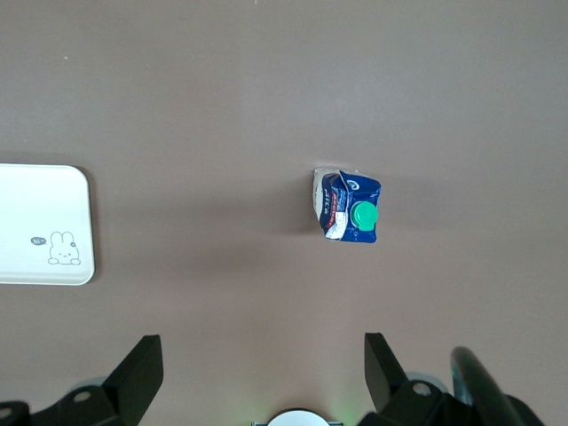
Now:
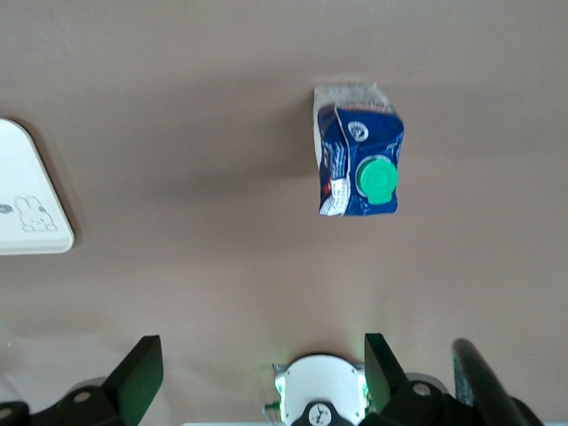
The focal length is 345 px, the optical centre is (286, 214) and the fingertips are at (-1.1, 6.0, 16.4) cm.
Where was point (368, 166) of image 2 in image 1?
[359, 206]
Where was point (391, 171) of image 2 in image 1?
[373, 210]
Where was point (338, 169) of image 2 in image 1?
[341, 204]
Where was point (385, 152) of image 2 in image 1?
[369, 199]
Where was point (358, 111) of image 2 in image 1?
[352, 175]
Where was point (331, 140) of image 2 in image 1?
[337, 186]
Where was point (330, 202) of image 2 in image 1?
[334, 228]
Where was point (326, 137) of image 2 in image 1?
[333, 185]
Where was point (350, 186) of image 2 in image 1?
[347, 217]
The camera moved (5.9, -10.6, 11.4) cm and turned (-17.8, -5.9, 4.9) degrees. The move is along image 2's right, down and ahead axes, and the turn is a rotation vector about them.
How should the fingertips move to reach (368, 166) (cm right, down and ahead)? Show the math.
Same point in image 1: (359, 206)
Lens distortion: small
Corrected for the turn = (359, 206) rotated by (17.8, 5.9, -4.9) degrees = (397, 84)
Shift in y = 84 - 166 = -82 px
Pixels from centre = 84 - 214 = -130 px
Depth = (focal length × move down - pixels from centre × move ahead) / shift = (345 × (-10.6) - (-130) × 11.4) / (-82) = (-3657 - (-1482)) / (-82) = -2175 / (-82) = 26.5 cm
Right of the camera = (x - centre x) × depth / focal length = (368 - 286) × 26.5 / 345 = 6.3 cm
Down from the camera = (y - centre y) × depth / focal length = (166 - 214) × 26.5 / 345 = -3.7 cm
From the fingertips = (right, down, depth) - fingertips = (6.3, -3.7, 26.5) - (-1.1, 6.0, 16.4) = (7.4, -9.7, 10.1) cm
If I closed now, would that point be between the fingertips? no
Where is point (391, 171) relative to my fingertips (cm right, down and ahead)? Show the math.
Same point in image 1: (373, 210)
Lens distortion: small
Corrected for the turn = (373, 210) rotated by (17.8, 5.9, -4.9) degrees = (413, 87)
Shift in y = 87 - 171 = -84 px
Pixels from centre = 87 - 214 = -127 px
Depth = (focal length × move down - pixels from centre × move ahead) / shift = (345 × (-10.6) - (-127) × 11.4) / (-84) = (-3657 - (-1447.8)) / (-84) = -2209.2 / (-84) = 26.3 cm
Right of the camera = (x - centre x) × depth / focal length = (391 - 286) × 26.3 / 345 = 8.0 cm
Down from the camera = (y - centre y) × depth / focal length = (171 - 214) × 26.3 / 345 = -3.3 cm
From the fingertips = (right, down, depth) - fingertips = (8.0, -3.3, 26.3) - (-1.1, 6.0, 16.4) = (9.1, -9.3, 9.9) cm
If I closed now, would that point be between the fingertips? no
